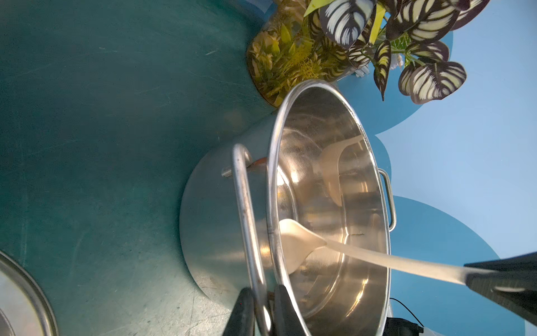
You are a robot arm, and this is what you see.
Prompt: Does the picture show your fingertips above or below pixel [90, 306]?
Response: above

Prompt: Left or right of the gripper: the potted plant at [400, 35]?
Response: right

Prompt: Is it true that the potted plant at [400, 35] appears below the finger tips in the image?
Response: no

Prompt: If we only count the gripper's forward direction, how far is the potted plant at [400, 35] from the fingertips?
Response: 20.0 centimeters

